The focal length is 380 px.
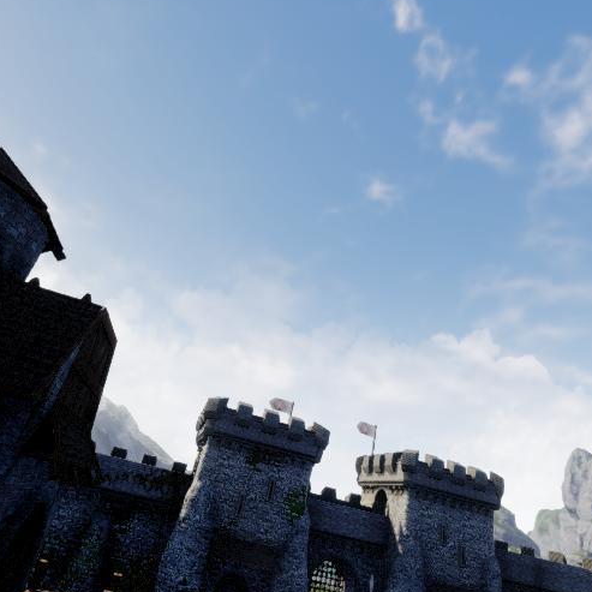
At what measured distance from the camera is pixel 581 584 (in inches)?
1373

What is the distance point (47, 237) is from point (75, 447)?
7535 mm

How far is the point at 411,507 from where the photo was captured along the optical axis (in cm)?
3544

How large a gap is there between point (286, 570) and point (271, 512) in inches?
177

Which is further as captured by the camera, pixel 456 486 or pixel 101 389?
pixel 456 486

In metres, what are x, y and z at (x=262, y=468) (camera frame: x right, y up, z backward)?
(-3.04, -15.50, -32.83)

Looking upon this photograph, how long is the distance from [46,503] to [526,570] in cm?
4603

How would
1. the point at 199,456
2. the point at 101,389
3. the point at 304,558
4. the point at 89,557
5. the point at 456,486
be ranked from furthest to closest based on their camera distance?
the point at 456,486, the point at 199,456, the point at 304,558, the point at 89,557, the point at 101,389

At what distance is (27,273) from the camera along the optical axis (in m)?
12.8

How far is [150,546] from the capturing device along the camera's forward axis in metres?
30.2

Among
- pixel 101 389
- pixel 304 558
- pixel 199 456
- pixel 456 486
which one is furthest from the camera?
pixel 456 486

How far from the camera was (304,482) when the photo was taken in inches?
1316

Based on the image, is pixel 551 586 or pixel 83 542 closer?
pixel 83 542

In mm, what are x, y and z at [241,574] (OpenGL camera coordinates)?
(-4348, -22353, -28726)

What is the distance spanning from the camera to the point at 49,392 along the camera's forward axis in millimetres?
8562

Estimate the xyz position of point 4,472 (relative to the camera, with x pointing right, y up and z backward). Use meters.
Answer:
(-5.99, -3.64, -7.38)

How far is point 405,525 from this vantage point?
114ft

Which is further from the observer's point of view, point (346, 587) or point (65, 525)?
point (346, 587)

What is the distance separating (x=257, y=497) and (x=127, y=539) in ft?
36.8

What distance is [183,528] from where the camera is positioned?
28.6 metres

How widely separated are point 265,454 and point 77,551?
16.4m

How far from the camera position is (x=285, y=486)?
3273 cm

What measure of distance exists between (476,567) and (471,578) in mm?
1096
